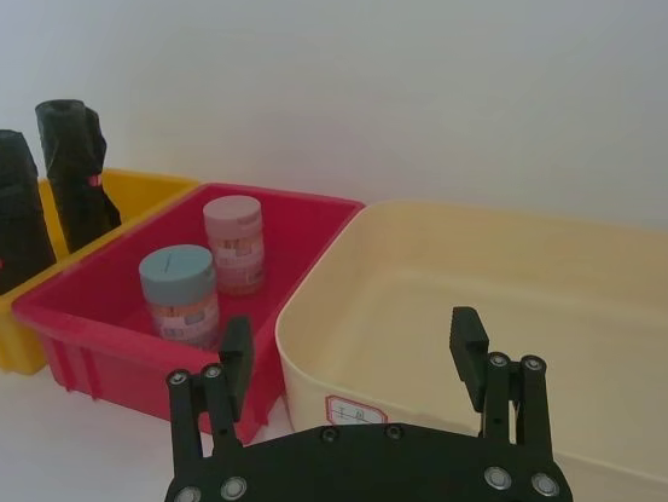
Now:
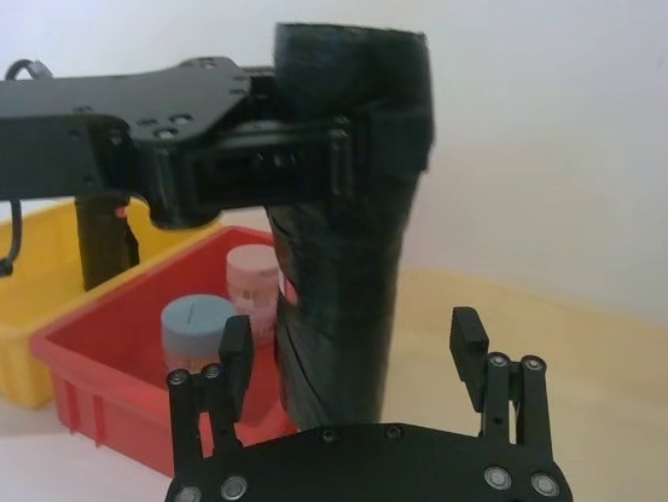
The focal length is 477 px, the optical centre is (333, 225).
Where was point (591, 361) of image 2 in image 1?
[573, 273]
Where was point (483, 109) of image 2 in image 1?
[446, 34]
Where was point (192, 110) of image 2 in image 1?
moved
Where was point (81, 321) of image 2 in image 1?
[63, 283]
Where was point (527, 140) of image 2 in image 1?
[493, 61]
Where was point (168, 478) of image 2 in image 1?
[166, 421]
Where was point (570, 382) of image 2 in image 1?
[554, 296]
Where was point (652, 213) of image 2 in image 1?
[624, 121]
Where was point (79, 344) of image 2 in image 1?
[64, 306]
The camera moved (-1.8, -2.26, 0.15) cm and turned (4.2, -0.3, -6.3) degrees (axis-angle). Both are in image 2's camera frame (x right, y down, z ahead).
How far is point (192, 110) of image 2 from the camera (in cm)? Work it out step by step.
In image 1: it moved, so can't triangulate
Depth ≈ 12.5 cm
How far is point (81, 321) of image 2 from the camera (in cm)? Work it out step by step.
In image 1: (63, 283)
Lens distortion: small
Without the rotation = (63, 283) rotated by (-4.2, 0.3, 6.3) degrees = (57, 288)
Disparity in y = 288 - 321 = -33 px
Pixels from centre = 288 - 225 = 63 px
Depth = (focal length · move down - pixels from centre · move ahead) / disparity = (477 · (-2.26) - 63 · 0.15) / (-33) = (-1078.02 - 9.45) / (-33) = -1087.47 / (-33) = 33.0 cm
